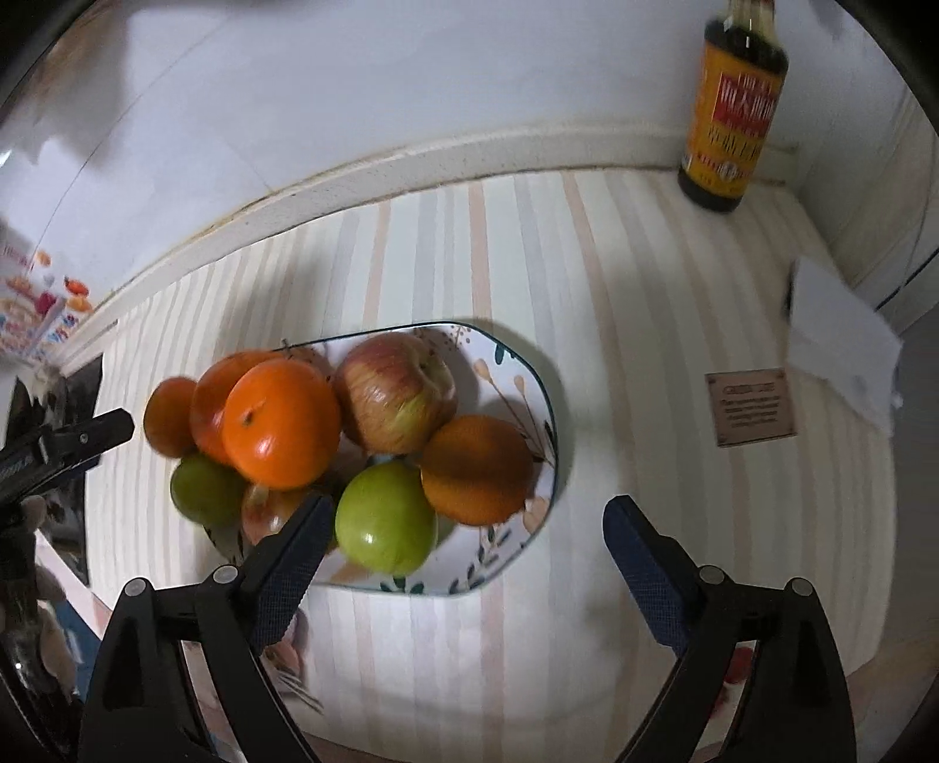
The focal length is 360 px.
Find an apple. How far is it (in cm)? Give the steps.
Pixel: (396, 390)
Opposite edges: (381, 334), (410, 452)
Size in the image = √((410 − 381)² + (452 − 334)²) = 122 px
Actual size ≈ 6.0 cm
Depth = focal length × actual size / size in the image = 360 × 6.0 / 122 = 17.7 cm
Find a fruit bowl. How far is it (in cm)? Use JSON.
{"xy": [493, 380], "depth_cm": 21.1}
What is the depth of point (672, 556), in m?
0.074
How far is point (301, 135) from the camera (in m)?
0.228
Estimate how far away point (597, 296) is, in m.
0.231
